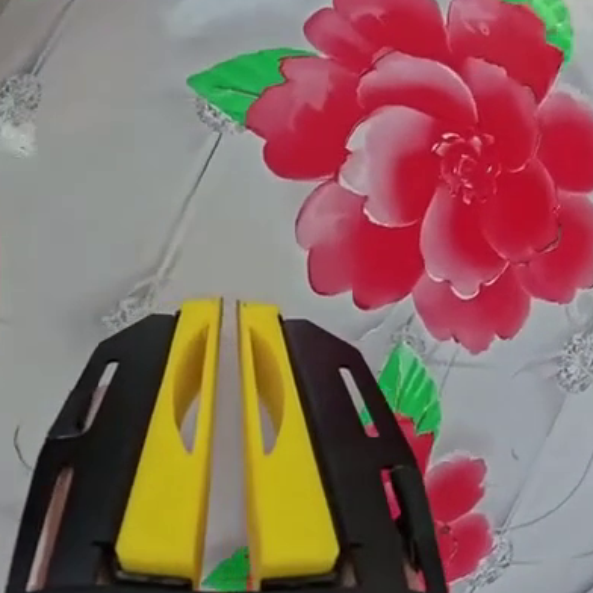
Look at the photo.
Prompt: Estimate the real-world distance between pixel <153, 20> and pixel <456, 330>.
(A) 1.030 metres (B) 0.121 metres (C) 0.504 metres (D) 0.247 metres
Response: (D)

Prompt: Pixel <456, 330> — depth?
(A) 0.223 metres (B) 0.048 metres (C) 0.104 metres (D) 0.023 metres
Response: (A)

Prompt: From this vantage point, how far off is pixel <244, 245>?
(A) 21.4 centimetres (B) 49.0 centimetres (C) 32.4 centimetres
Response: (A)

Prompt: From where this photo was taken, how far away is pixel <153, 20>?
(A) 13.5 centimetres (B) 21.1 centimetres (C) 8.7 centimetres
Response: (B)

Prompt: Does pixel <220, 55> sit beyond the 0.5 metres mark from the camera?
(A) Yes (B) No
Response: (B)

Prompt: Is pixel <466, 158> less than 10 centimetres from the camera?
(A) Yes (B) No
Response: (B)

